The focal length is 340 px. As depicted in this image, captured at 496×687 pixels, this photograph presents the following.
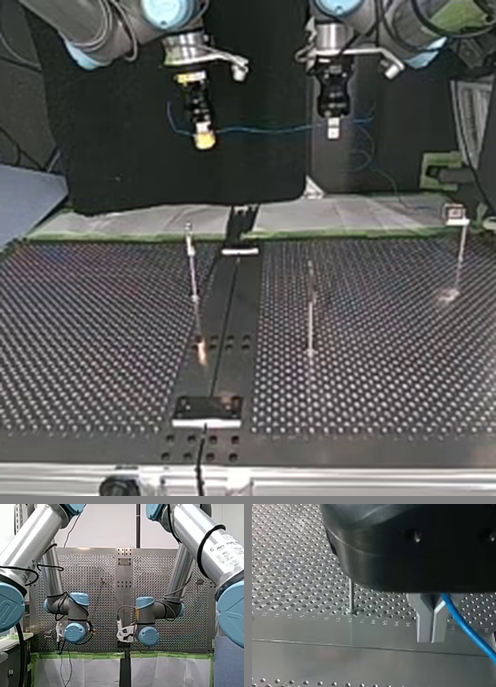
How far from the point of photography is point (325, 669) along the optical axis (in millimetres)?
508

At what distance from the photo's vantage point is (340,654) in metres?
0.528

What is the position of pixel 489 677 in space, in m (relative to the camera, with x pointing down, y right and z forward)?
(0.128, 0.180, 0.506)

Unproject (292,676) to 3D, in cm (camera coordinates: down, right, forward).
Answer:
(11.8, -11.8, 49.8)

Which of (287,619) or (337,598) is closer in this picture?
(287,619)

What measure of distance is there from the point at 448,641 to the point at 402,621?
8.7 cm

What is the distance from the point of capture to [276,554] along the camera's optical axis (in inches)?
27.10

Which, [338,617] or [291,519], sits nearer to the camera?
[338,617]

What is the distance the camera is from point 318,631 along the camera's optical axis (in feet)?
1.832

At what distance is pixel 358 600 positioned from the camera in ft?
1.998

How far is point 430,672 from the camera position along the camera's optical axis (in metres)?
0.510

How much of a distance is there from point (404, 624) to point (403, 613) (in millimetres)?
25

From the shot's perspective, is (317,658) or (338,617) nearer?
(317,658)

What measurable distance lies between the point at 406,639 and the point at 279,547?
1.084 ft

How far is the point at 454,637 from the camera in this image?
559mm

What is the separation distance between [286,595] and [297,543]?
0.149 metres

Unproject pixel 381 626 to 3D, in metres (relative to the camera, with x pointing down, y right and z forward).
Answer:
(0.053, 0.012, 0.570)

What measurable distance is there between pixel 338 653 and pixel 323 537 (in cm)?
29.8

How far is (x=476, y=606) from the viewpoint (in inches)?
24.11

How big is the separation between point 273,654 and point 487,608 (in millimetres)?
377

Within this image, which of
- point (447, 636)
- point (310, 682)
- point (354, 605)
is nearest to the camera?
point (310, 682)

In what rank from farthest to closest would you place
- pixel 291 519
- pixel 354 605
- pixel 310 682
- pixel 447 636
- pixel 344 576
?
pixel 291 519 > pixel 344 576 > pixel 354 605 > pixel 447 636 > pixel 310 682

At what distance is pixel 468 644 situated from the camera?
550mm
